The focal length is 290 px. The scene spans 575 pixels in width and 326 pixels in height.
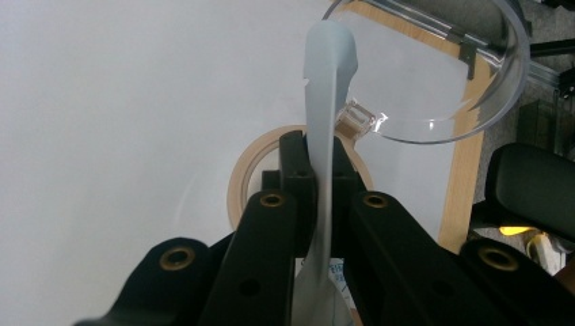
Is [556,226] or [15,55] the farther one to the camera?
[556,226]

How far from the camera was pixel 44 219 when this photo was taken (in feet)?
0.704

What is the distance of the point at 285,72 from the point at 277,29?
4.7cm

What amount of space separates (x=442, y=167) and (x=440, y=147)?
0.021m

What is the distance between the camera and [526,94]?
1.240 meters

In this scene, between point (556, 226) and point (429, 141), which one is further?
point (556, 226)

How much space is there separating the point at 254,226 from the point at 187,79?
0.223 meters

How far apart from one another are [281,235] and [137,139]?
0.214m

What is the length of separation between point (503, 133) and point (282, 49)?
1.247 metres

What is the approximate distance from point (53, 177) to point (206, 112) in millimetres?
126

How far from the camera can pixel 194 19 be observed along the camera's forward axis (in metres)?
0.273

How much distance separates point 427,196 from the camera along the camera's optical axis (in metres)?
0.283

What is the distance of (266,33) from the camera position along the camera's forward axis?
0.284 metres

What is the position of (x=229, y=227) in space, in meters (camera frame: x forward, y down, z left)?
(0.238, 0.053, 0.046)

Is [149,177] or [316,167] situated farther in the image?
[149,177]

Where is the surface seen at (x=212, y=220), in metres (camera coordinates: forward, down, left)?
(0.237, 0.047, 0.060)

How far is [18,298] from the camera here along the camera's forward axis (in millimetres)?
202

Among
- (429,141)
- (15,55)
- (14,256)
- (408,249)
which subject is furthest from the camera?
(15,55)

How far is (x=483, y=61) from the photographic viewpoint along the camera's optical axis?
0.333m

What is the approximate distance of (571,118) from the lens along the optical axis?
4.101 ft

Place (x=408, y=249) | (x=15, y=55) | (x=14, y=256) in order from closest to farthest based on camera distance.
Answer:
(x=408, y=249) → (x=14, y=256) → (x=15, y=55)

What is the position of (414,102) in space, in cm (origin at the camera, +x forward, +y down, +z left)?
(30.3, -6.2, -13.3)

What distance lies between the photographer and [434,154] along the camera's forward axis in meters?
0.296
